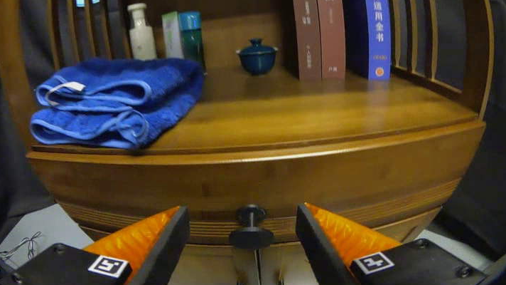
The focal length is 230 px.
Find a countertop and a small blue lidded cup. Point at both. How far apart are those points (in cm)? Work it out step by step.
Countertop: at (308, 117), depth ≈ 21.7 cm
Small blue lidded cup: at (257, 57), depth ≈ 36.4 cm
Difference across the image ≈ 11.6 cm
Depth difference = 36.4 − 21.7 = 14.7 cm
Distance = √(difference across the image² + depth difference²) = √(11.6² + 14.7²) = 18.7 cm
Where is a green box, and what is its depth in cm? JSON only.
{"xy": [170, 36], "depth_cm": 37.7}
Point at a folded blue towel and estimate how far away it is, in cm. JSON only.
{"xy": [115, 102], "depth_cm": 19.2}
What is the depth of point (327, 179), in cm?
16.6
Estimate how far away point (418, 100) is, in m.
0.219
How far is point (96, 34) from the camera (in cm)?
33.8
